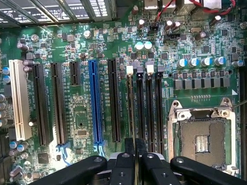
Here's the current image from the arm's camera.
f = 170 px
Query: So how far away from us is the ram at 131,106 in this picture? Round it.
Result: The depth is 7in.
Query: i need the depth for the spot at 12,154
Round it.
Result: Estimated at 7in.
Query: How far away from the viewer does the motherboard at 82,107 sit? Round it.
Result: Approximately 8in.
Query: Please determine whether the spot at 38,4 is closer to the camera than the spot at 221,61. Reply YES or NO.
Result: YES
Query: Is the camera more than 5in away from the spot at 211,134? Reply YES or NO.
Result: YES
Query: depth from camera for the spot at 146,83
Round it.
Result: Close to 7in.
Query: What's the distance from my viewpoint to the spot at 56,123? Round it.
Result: 7in from the camera.
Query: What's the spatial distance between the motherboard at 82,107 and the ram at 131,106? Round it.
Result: roughly 2in
